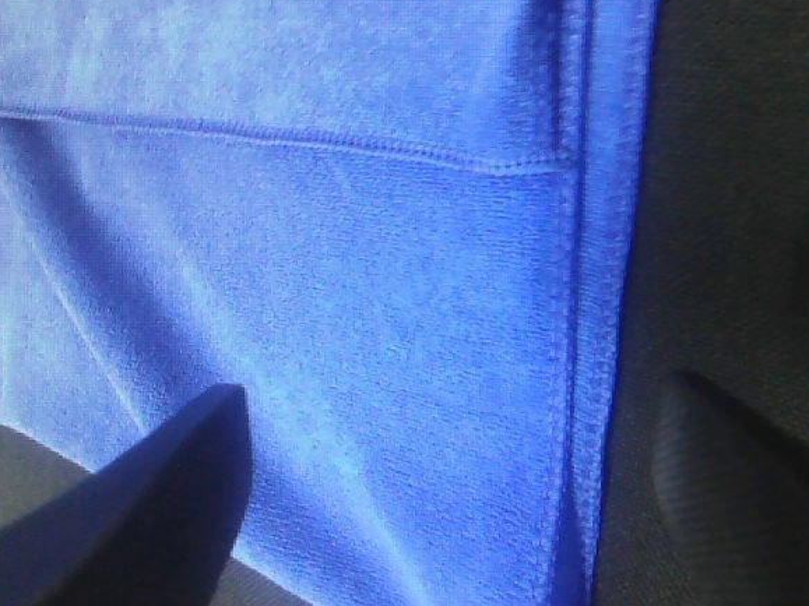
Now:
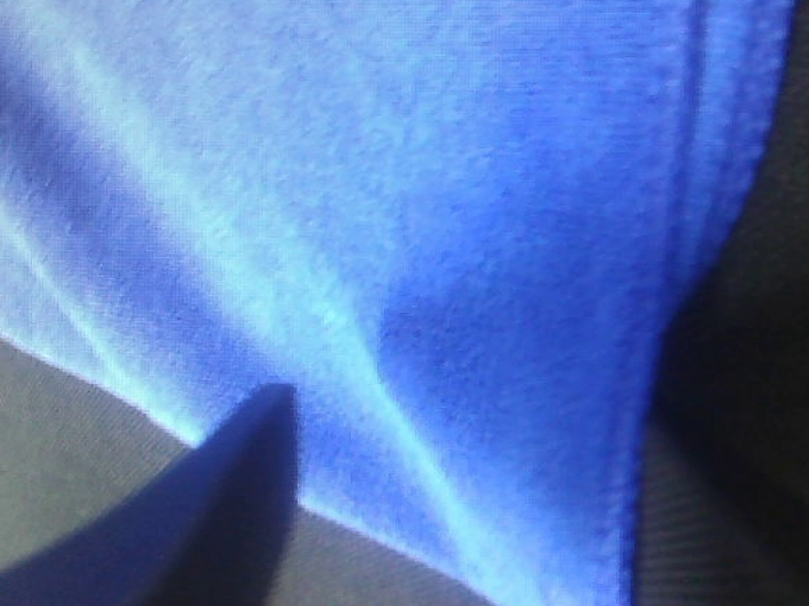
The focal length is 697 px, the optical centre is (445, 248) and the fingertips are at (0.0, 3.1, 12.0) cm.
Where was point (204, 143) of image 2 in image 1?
[273, 340]
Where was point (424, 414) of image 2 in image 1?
[411, 540]
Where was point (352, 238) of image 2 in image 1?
[370, 415]
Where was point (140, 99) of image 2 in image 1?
[228, 306]
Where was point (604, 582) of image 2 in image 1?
out of view
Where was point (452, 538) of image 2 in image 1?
out of view
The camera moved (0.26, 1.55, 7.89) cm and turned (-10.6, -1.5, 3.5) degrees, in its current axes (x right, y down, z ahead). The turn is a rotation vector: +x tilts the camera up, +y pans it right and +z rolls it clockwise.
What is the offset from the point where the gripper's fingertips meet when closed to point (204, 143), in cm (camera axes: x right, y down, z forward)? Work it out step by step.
Same point in image 1: (273, 340)
Lens distortion: small
With the camera's turn undone = (273, 340) rotated by (10.6, 1.5, -3.5) degrees = (296, 220)
Shift in x = 296 - 204 = 92 px
Pixels from centre = 296 - 445 = -149 px
Depth = (focal length × move right - pixels from centre × move ahead) / shift = (697 × 0.26 - (-149) × 7.89) / 92 = (181.22 - (-1175.61)) / 92 = 1356.83 / 92 = 14.7 cm
Right of the camera = (x - centre x) × depth / focal length = (204 - 445) × 14.7 / 697 = -5.1 cm
Down from the camera = (y - centre y) × depth / focal length = (143 - 248) × 14.7 / 697 = -2.2 cm
From the fingertips = (right, down, depth) - fingertips = (-5.1, -2.2, 14.7) - (0.0, 3.1, 12.0) = (-5.1, -5.3, 2.7) cm
Between the fingers? no
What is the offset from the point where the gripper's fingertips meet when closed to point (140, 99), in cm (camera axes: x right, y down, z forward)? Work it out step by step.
Same point in image 1: (228, 306)
Lens distortion: small
With the camera's turn undone = (228, 306) rotated by (10.6, 1.5, -3.5) degrees = (248, 189)
Shift in x = 248 - 140 = 108 px
Pixels from centre = 248 - 445 = -197 px
Depth = (focal length × move right - pixels from centre × move ahead) / shift = (697 × 0.26 - (-197) × 7.89) / 108 = (181.22 - (-1554.33)) / 108 = 1735.55 / 108 = 16.1 cm
Right of the camera = (x - centre x) × depth / focal length = (140 - 445) × 16.1 / 697 = -7.0 cm
Down from the camera = (y - centre y) × depth / focal length = (99 - 248) × 16.1 / 697 = -3.4 cm
From the fingertips = (right, down, depth) - fingertips = (-7.0, -3.4, 16.1) - (0.0, 3.1, 12.0) = (-7.0, -6.5, 4.1) cm
Between the fingers? no
